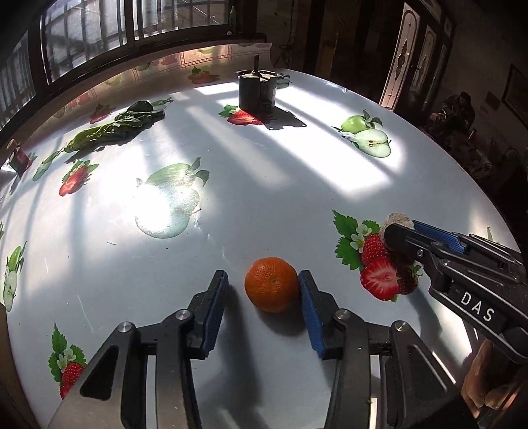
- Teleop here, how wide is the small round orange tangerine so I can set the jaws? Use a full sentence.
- The small round orange tangerine is roughly 2.9 centimeters across.
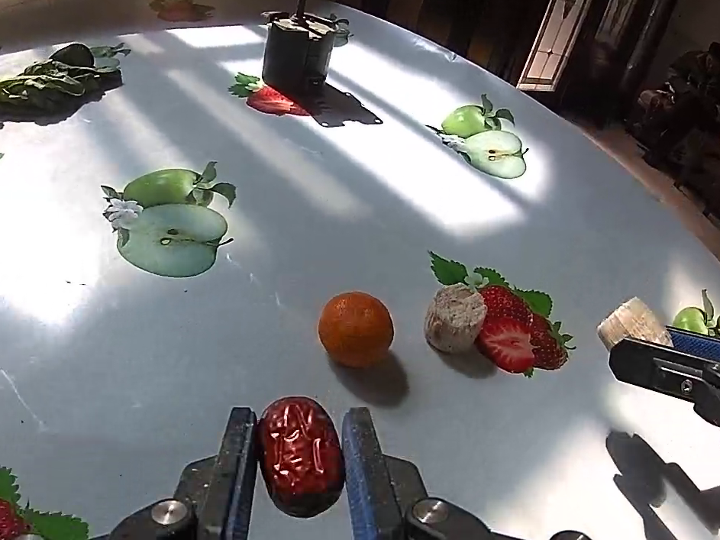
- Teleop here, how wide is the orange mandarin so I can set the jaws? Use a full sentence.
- The orange mandarin is roughly 3.1 centimeters across.
